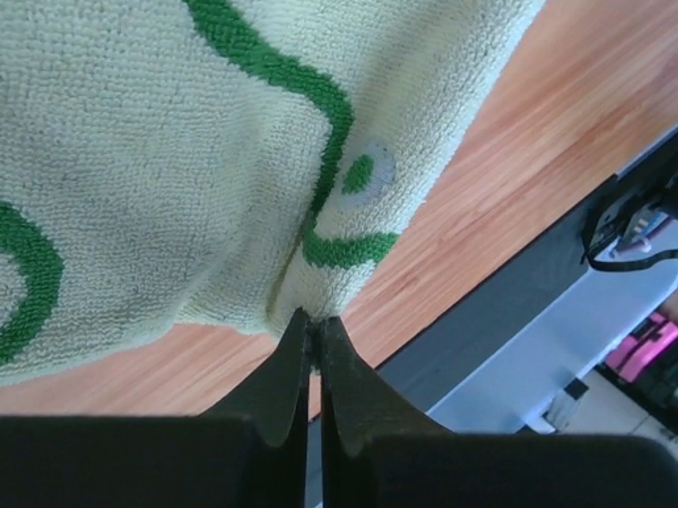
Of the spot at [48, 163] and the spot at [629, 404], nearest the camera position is the spot at [48, 163].
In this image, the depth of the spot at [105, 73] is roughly 10.0 centimetres.
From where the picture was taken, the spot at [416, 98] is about 13.2 centimetres away.
